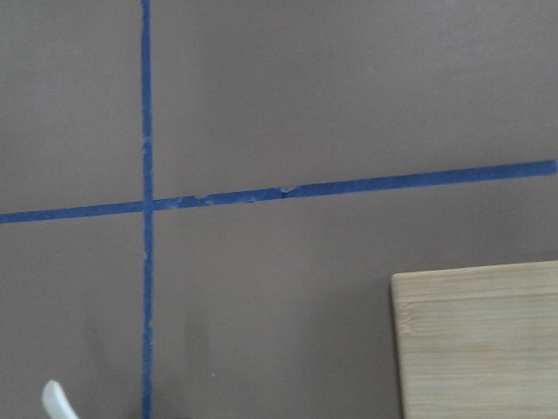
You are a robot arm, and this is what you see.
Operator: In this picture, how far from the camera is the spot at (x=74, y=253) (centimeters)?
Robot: Close to 38.6 cm.
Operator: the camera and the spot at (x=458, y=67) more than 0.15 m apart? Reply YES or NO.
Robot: YES
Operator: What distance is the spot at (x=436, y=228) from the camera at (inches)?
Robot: It's roughly 11.7 in from the lens.
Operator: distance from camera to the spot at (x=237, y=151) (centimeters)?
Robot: 34.8 cm or so.
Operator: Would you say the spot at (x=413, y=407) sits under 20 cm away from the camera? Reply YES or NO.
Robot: NO
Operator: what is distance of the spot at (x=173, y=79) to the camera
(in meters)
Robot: 0.373 m from the camera.
